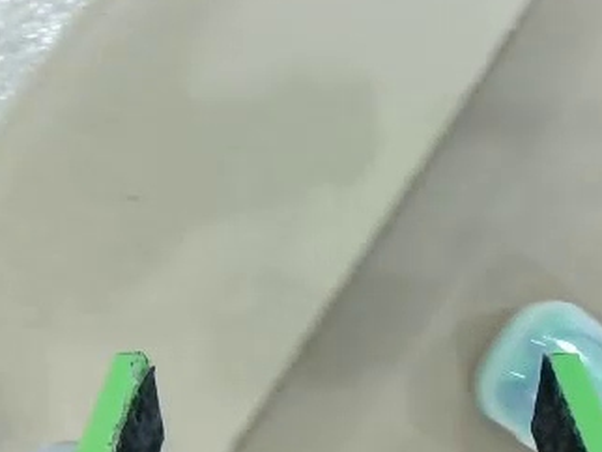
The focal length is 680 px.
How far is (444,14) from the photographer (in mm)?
239

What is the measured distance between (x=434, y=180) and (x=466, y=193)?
0.052 feet

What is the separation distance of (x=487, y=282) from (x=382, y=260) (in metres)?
0.049

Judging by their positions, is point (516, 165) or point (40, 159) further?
point (516, 165)

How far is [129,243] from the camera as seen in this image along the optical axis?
197mm

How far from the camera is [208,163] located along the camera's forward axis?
0.204 m

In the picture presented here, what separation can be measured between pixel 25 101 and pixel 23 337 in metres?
0.067

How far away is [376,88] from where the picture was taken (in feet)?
0.756

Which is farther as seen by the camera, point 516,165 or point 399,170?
point 516,165

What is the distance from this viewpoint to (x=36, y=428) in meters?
0.194

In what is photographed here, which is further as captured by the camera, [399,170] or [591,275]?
[591,275]

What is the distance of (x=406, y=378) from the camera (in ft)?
0.924

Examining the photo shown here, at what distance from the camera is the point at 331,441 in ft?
0.904

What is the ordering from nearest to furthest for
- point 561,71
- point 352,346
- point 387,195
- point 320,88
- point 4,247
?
1. point 4,247
2. point 320,88
3. point 387,195
4. point 352,346
5. point 561,71

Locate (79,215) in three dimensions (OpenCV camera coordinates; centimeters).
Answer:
(-6.4, -0.2, 18.7)

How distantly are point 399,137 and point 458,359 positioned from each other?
10.6 centimetres

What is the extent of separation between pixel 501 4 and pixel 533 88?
58mm

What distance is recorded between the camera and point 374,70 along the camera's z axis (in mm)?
228

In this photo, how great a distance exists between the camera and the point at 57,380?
0.195 m

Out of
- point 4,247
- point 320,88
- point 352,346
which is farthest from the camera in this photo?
point 352,346

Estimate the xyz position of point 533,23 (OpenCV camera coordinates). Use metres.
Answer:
(0.111, -0.098, 0.301)

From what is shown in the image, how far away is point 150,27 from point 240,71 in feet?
0.104

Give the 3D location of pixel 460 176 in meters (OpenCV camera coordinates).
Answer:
(0.070, -0.022, 0.291)
